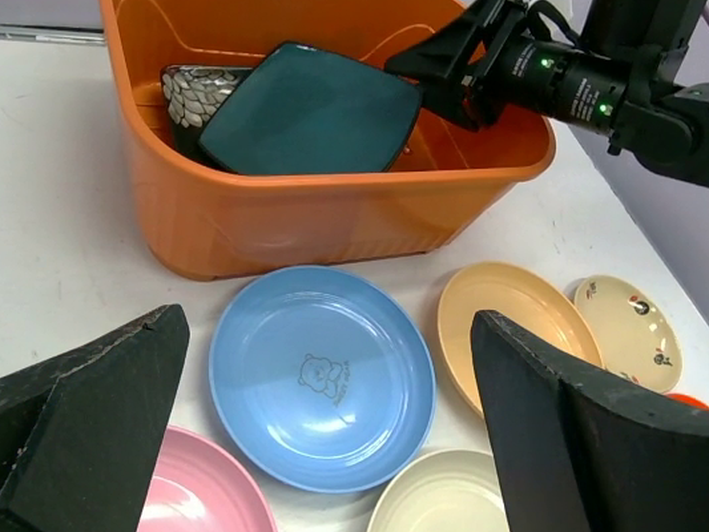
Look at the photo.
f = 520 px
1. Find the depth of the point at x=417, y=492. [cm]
The depth is 42.5 centimetres.
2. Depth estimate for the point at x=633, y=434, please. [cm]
I'd estimate 6.5 centimetres.
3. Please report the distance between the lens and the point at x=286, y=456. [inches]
The camera is 16.0 inches from the point at x=286, y=456.
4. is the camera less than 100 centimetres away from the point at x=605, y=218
yes
